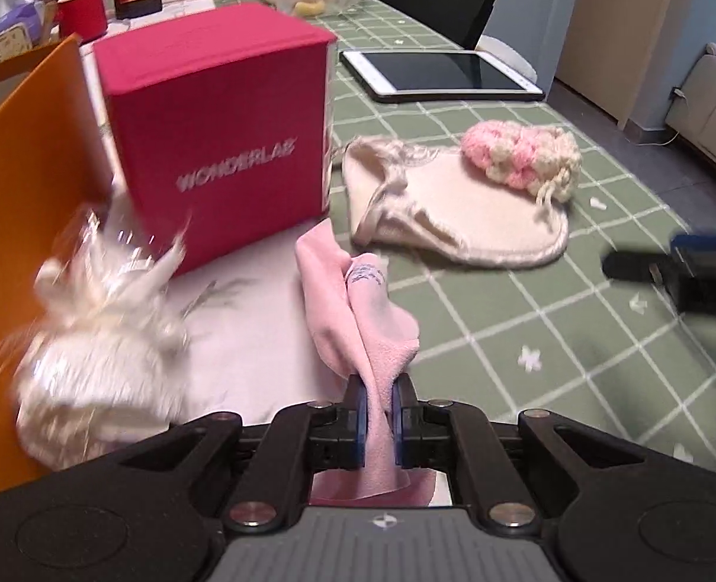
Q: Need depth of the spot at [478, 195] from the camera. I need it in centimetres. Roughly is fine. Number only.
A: 30
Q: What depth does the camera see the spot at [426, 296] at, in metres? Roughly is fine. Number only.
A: 0.24
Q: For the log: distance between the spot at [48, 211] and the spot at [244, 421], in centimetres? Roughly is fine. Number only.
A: 15
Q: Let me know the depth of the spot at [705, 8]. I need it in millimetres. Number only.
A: 1425
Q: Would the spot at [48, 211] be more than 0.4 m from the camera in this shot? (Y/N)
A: N.
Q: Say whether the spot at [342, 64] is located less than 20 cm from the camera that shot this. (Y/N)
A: N.
